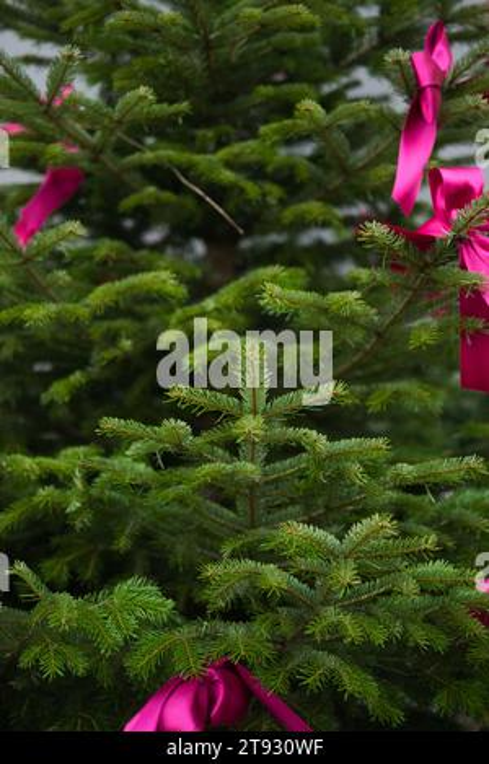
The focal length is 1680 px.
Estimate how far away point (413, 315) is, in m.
2.043
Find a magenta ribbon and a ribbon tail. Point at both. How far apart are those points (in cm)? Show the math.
Magenta ribbon: pixel (422, 116), depth ≈ 207.4 cm
Ribbon tail: pixel (413, 155), depth ≈ 208.3 cm
Gap across the image ≈ 4.8 cm
Depth gap = 208.3 − 207.4 = 0.9 cm
Straight-line distance = √(gap across the image² + depth gap²) = √(4.8² + 0.9²) = 4.9 cm
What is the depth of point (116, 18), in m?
2.171
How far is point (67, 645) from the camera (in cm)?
189.2
